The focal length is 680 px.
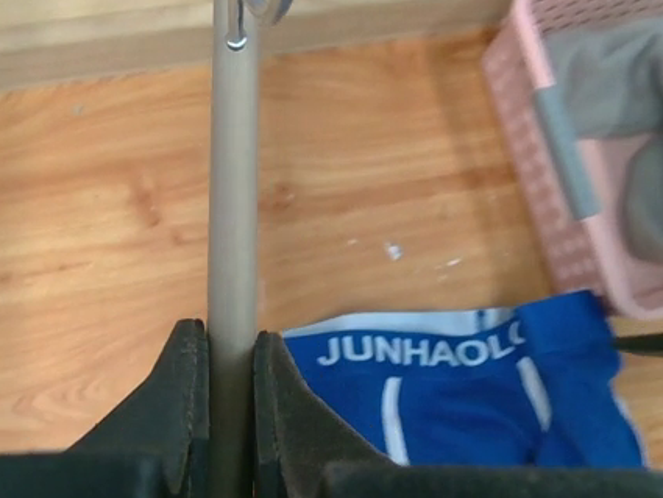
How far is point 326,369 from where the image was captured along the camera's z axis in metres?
0.421

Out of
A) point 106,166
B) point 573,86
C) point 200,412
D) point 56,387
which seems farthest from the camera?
point 573,86

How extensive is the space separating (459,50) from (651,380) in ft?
0.860

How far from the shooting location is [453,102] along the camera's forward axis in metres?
0.491

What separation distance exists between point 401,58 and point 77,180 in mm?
242

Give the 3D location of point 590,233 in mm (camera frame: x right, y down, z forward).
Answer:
(143, -8, 399)

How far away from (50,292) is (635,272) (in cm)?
39.5

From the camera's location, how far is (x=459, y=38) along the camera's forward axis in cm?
50.1

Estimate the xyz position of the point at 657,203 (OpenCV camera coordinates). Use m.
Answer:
(0.211, -0.029, 0.471)

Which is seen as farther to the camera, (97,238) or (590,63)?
(590,63)

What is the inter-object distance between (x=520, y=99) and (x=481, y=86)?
5.6 centimetres

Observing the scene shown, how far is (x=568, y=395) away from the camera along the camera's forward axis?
1.286ft

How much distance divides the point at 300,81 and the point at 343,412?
0.225 m

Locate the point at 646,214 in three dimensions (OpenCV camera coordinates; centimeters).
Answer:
(20.6, -2.2, 47.4)

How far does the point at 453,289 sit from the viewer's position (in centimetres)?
46.5

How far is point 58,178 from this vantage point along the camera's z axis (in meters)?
0.424

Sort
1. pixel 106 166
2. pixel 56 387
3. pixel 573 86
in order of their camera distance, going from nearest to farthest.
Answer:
pixel 56 387, pixel 106 166, pixel 573 86

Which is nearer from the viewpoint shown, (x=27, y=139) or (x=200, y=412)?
(x=200, y=412)

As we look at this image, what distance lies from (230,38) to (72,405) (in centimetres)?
33.1

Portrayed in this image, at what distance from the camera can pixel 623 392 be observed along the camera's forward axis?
47.5cm

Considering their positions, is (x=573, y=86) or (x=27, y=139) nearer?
(x=27, y=139)

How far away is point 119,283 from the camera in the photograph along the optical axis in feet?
1.380

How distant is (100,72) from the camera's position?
17.15 inches
